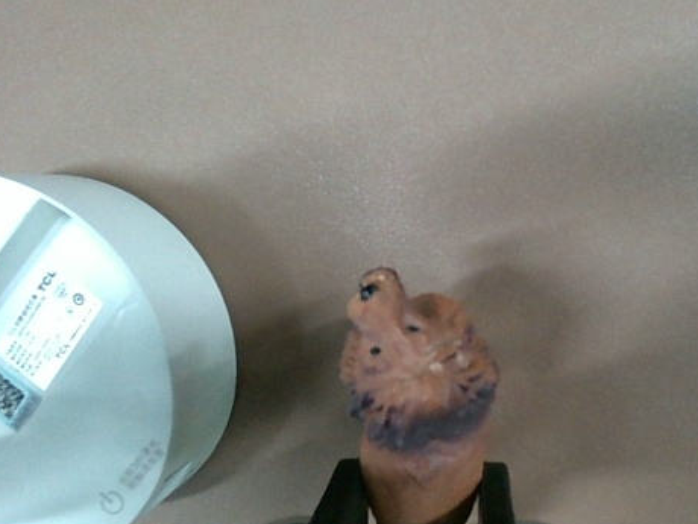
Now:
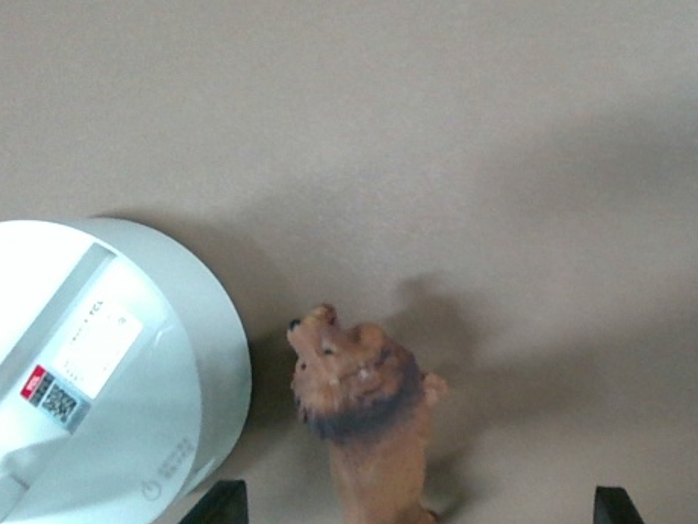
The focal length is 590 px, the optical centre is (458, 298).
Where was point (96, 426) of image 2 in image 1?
[47, 423]
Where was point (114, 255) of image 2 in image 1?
[68, 217]
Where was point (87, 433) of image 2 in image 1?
[36, 432]
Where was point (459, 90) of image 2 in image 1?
[492, 24]
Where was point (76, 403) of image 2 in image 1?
[24, 395]
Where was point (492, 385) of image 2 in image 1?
[522, 381]
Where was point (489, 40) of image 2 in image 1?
out of view
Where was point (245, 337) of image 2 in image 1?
[229, 321]
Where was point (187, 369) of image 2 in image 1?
[155, 358]
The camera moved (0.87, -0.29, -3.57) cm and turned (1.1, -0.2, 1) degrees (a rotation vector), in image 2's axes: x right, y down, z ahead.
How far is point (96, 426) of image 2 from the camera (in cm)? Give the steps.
In image 1: (47, 423)
Lens distortion: small
With the camera's turn undone = (47, 423) rotated by (-1.1, 0.2, -1) degrees = (51, 442)
Parallax in x = 51 - 96 = -45 px
Pixels from centre = 51 - 458 = -407 px
Depth = (focal length * move right - pixels from centre * move ahead) / parallax = (590 * 0.87 - (-407) * (-3.57)) / (-45) = (513.3 - 1452.99) / (-45) = -939.69 / (-45) = 20.9 cm
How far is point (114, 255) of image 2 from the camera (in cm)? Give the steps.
In image 1: (68, 217)
Lens distortion: small
With the camera's turn undone = (68, 217) rotated by (-1.1, 0.2, -1) degrees = (71, 235)
Parallax in x = 71 - 114 = -43 px
Pixels from centre = 71 - 458 = -387 px
Depth = (focal length * move right - pixels from centre * move ahead) / parallax = (590 * 0.87 - (-387) * (-3.57)) / (-43) = (513.3 - 1381.59) / (-43) = -868.29 / (-43) = 20.2 cm
